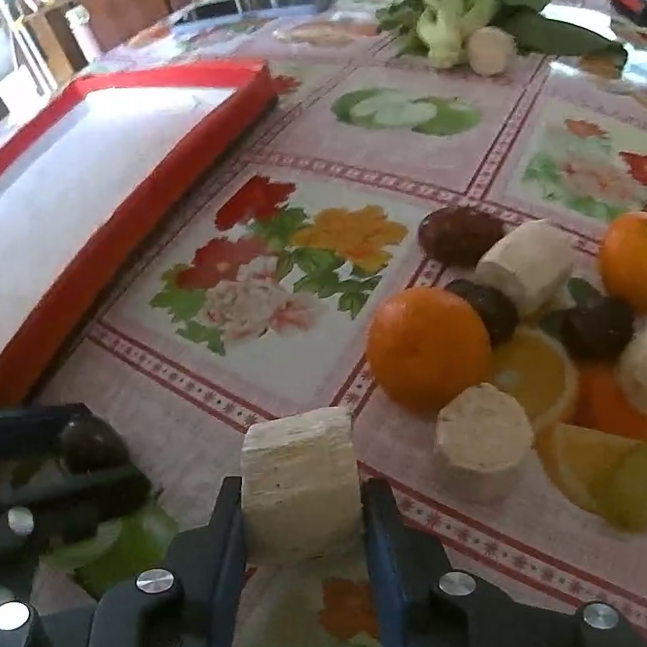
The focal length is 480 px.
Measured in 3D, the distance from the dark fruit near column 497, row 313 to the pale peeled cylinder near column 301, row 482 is 8.3 centimeters.
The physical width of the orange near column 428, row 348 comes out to 3.4 centimeters.
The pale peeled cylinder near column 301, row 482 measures 2.7 centimeters across.
